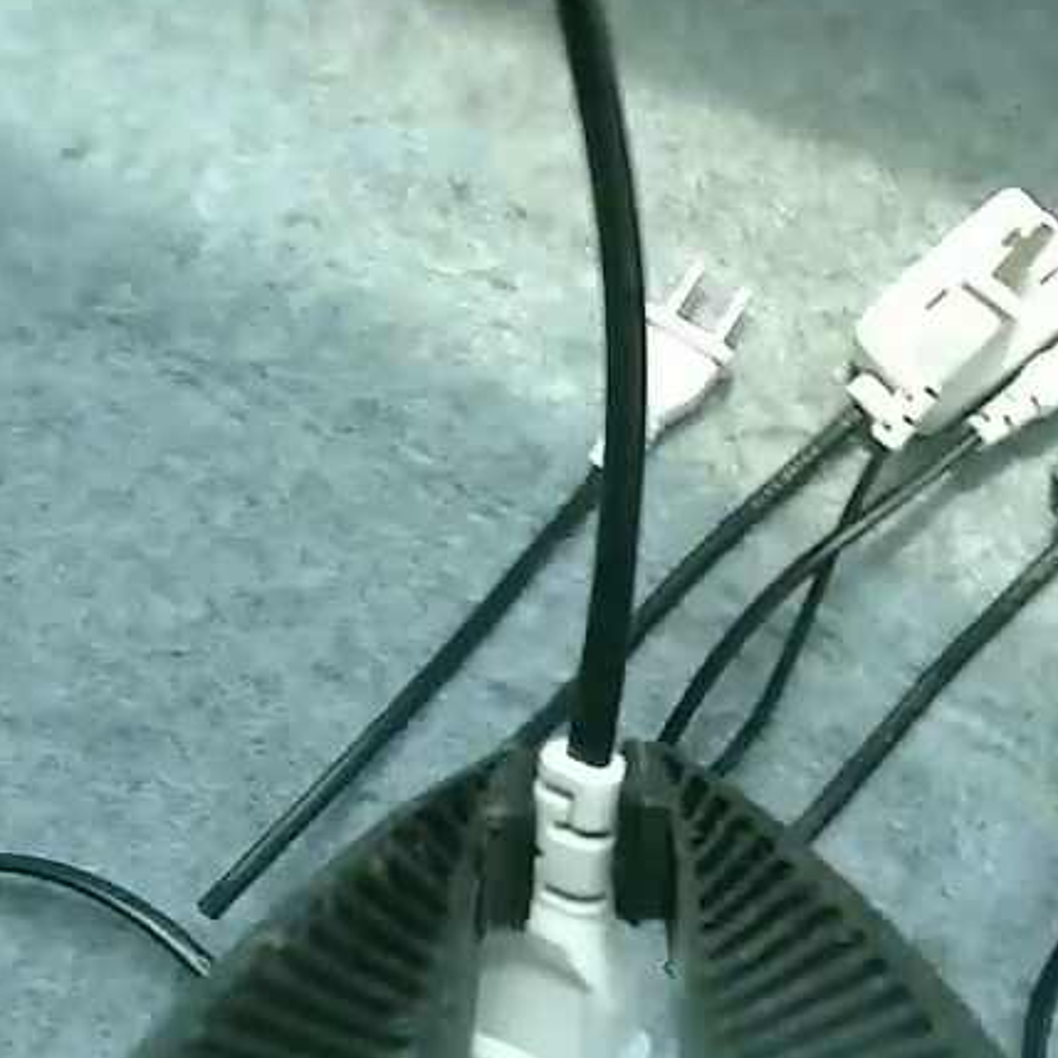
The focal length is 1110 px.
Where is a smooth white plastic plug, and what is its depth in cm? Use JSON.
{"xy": [1007, 278], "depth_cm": 23.1}
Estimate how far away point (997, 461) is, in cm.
25.2
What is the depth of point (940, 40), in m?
0.27
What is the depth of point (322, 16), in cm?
27.4
